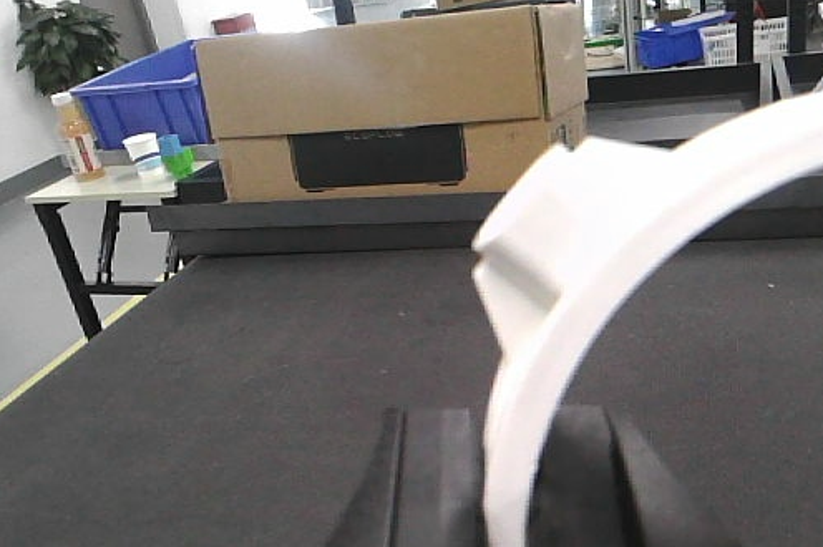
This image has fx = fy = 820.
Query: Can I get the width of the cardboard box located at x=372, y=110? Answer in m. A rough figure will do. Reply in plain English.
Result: The real-world width of the cardboard box located at x=372, y=110 is close to 0.21 meters.
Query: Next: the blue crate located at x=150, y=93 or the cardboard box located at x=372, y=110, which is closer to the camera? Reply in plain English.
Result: When the blue crate located at x=150, y=93 and the cardboard box located at x=372, y=110 are compared by distance to the camera, the closer is the cardboard box.
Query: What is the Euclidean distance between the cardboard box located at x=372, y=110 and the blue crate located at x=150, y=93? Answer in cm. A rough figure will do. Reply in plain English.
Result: The cardboard box located at x=372, y=110 and the blue crate located at x=150, y=93 are 87 centimeters apart.
